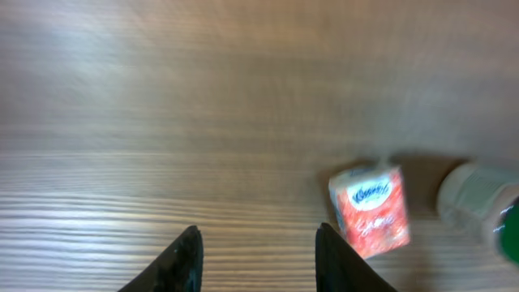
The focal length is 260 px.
Where's the bottle at (x=478, y=194) relative to the claw, left or right? right
The bottle at (x=478, y=194): still ahead of the fingertips after they advance 20 cm in the direction they face? (Y/N) N.
